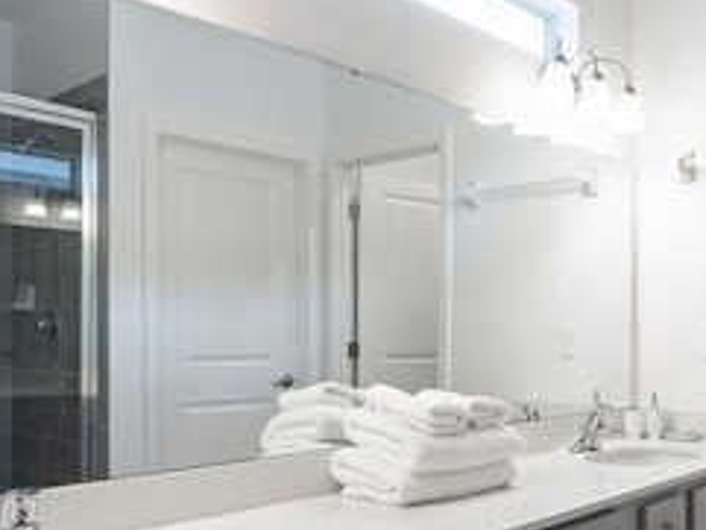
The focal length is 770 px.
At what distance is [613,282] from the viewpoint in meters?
2.62

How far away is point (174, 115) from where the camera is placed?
1.68 m

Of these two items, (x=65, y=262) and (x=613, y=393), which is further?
(x=613, y=393)

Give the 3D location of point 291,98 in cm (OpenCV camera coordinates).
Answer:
(-11, -36, 183)

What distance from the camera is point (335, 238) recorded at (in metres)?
1.88

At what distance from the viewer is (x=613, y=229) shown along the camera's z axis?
2644 mm

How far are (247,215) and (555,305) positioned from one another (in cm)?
116

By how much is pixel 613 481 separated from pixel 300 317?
0.83 metres

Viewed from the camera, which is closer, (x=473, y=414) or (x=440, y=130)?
(x=473, y=414)

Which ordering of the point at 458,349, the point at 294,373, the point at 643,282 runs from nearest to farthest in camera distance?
the point at 294,373, the point at 458,349, the point at 643,282

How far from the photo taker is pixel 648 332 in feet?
8.51

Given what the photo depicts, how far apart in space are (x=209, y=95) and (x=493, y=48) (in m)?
1.00

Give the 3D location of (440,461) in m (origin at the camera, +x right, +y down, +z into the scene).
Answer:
(0.19, 0.42, 1.62)

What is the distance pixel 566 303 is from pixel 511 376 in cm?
37

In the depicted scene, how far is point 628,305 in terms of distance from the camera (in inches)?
103

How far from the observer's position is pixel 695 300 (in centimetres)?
246

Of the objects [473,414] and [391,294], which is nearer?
[473,414]

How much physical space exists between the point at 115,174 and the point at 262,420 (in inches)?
22.0

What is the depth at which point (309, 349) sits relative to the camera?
1.80 metres

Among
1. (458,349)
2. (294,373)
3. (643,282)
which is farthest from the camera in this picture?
(643,282)

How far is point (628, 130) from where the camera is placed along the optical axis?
253 cm

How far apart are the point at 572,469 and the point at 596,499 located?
44 centimetres

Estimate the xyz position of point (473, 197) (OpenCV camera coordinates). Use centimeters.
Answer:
(37, -19, 228)
